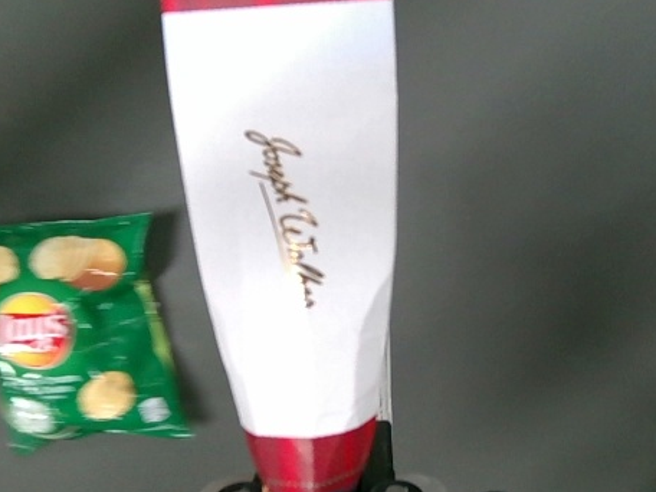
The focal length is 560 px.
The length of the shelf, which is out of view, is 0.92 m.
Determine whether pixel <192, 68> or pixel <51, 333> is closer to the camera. Pixel <192, 68>.
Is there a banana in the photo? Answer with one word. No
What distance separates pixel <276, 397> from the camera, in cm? Somewhere near 10.1cm.
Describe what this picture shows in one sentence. A white and red package with gold script lettering is in front of the camera near a gripper, with a green Lay's chips bag to its left on a dark grey surface.
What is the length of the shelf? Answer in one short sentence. The shelf is 0.92 m long.
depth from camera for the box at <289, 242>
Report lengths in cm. Its depth is about 9.6cm.
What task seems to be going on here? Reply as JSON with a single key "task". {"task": "gripping or picking up a white and red package"}
